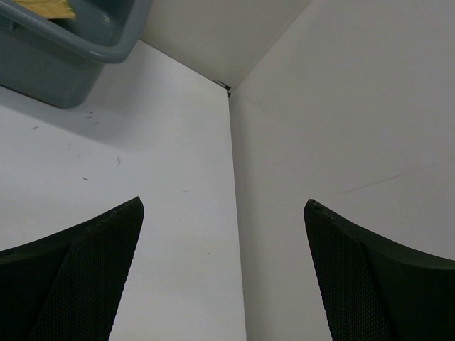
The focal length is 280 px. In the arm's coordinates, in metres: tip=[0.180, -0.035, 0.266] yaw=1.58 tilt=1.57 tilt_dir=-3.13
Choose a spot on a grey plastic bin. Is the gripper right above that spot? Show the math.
Grey plastic bin: at (52, 60)
Spot straight below the gripper: (95, 307)
Gap right in the image ≈ -0.154 m
Gap up in the image ≈ 0.241 m
Image right, in the arm's axes = (cos(yaw), sin(yaw)) = (cos(1.58), sin(1.58)) = (-0.009, 1.000)
Image up, in the arm's axes = (-sin(yaw), cos(yaw)) = (-1.000, -0.009)
Move = gap right · image right + gap up · image up = -0.154 · (-0.009, 1.000) + 0.241 · (-1.000, -0.009) = (-0.240, -0.156) m
Goal = tip + move = (0.180, -0.035) + (-0.240, -0.156) = (-0.060, -0.191) m
Distance to move = √((-0.240)² + (-0.156)²) = 0.286 m
Lined up (within 0.02 m)? 0.286 ≥ 0.02, so no
